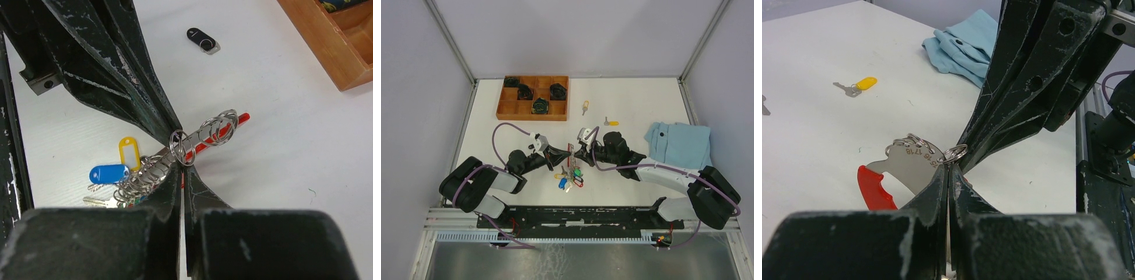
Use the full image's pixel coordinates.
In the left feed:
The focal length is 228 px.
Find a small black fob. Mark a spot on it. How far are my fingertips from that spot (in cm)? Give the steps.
Where the fingertips would meet: pixel (183, 166), depth: about 14.9 cm
Small black fob: pixel (201, 39), depth: about 32.6 cm
Forward = object depth - fingertip depth = 32.6 - 14.9 = 17.7 cm
Right of the fingertips: about 2.3 cm
Down from the fingertips: about -16.3 cm
Distance = sqrt(forward^2 + right^2 + down^2) = sqrt(17.7^2 + 2.3^2 + (-16.3)^2) = 24.2 cm
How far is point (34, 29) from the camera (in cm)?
13.0
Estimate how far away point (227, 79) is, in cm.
31.1
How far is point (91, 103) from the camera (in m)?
0.156
